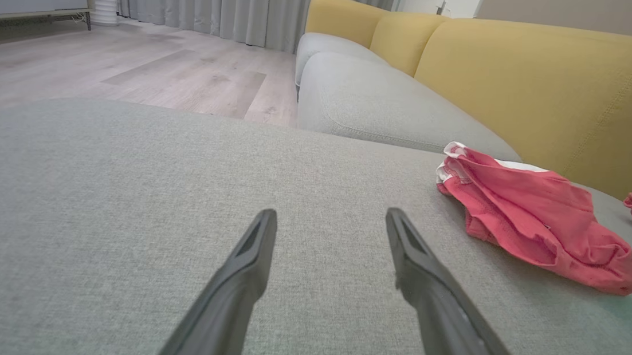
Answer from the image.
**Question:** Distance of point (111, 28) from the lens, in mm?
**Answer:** The camera is 2589 mm from point (111, 28).

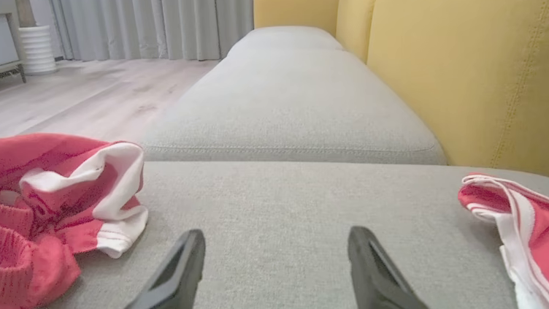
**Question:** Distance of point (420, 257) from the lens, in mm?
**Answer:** The camera is 262 mm from point (420, 257).

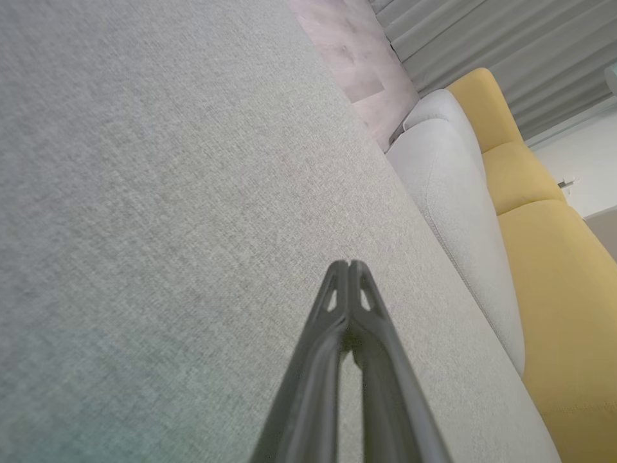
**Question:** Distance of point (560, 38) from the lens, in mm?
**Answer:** The camera is 2646 mm from point (560, 38).

